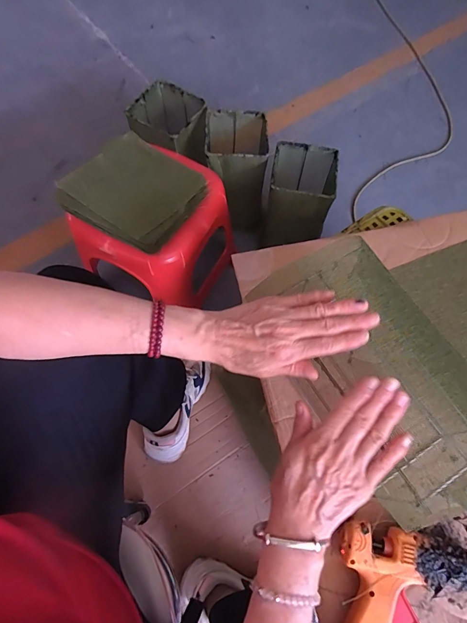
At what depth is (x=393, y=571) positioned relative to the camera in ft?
1.183

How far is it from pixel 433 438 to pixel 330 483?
0.237m

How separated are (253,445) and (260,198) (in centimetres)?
60.7

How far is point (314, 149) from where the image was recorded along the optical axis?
2.698ft

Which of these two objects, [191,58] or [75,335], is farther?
[191,58]

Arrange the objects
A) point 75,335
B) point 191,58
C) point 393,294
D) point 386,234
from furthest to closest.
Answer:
point 191,58 → point 386,234 → point 393,294 → point 75,335

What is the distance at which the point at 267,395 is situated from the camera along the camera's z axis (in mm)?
482

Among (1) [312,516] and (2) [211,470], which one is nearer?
(1) [312,516]

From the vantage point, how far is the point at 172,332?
13.60 inches

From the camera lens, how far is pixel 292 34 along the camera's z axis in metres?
1.433

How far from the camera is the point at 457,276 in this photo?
559 millimetres

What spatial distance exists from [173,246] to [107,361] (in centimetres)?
27.9

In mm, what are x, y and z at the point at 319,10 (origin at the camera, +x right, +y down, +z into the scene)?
(347, -1189, 1472)

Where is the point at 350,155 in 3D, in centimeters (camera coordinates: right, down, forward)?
(37.8, -49.2, 114.6)

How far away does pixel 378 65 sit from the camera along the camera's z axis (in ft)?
4.501

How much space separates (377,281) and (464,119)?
125.6cm

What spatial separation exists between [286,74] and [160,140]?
2.499 ft

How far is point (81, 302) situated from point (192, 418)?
1.701 ft

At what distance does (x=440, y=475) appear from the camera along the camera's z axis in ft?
1.422

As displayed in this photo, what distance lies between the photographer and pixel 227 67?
4.454 feet

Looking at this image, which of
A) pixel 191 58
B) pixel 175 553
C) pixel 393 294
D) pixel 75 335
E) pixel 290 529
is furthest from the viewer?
pixel 191 58

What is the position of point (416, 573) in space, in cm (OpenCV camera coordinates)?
(20.0, 28.7, 35.5)

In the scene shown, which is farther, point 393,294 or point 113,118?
point 113,118
